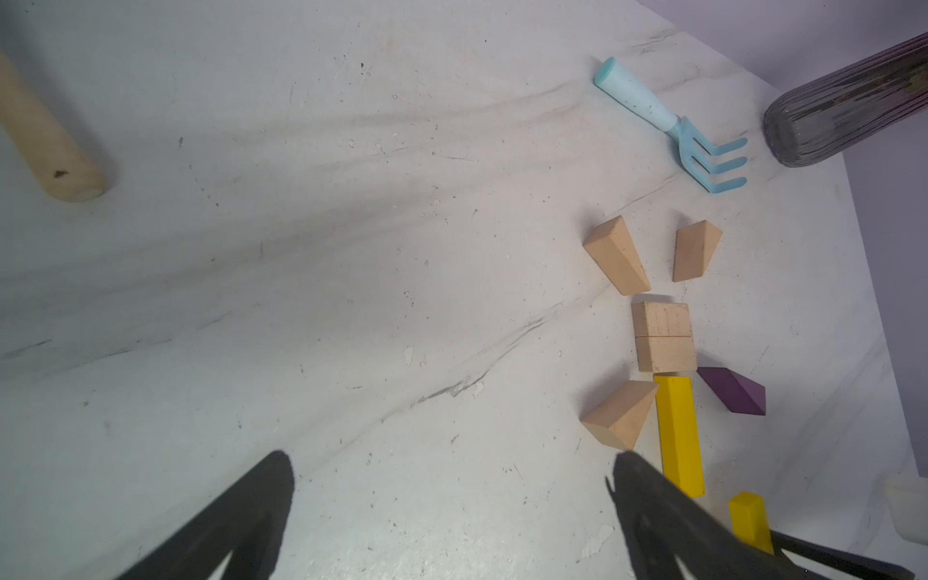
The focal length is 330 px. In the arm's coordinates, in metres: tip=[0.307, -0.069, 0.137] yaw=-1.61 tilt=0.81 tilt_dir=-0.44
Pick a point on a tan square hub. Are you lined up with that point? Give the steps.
Tan square hub: at (663, 337)
Where the gripper would land if it went straight down: (381, 422)
Gap right in the picture: about 0.245 m
Gap up in the picture: about 0.059 m
Picture right, in the arm's axes = (cos(yaw), sin(yaw)) = (cos(-1.61), sin(-1.61)) = (-0.039, -0.999)
Picture up, in the arm's axes = (-sin(yaw), cos(yaw)) = (0.999, -0.039)
Move = gap right * picture right + gap up * picture up = 0.245 * (-0.039, -0.999) + 0.059 * (0.999, -0.039) = (0.049, -0.247) m
New position = tip + move = (0.307, -0.069) + (0.049, -0.247) = (0.356, -0.316) m
Distance to move = sqrt(0.049^2 + (-0.247)^2) = 0.252 m
Lined up (within 0.02 m)? 0.252 >= 0.02, so no
